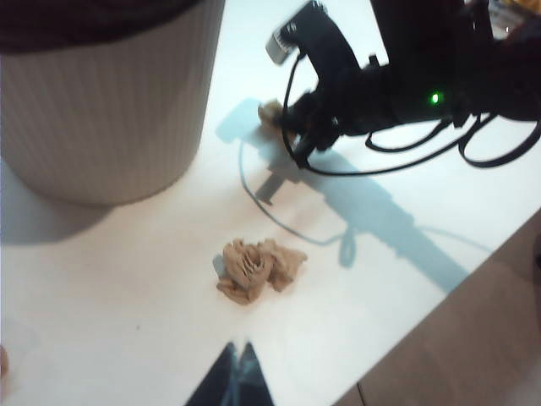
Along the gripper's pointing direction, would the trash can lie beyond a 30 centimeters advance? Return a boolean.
False
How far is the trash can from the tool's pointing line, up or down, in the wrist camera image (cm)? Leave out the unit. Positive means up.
3.1
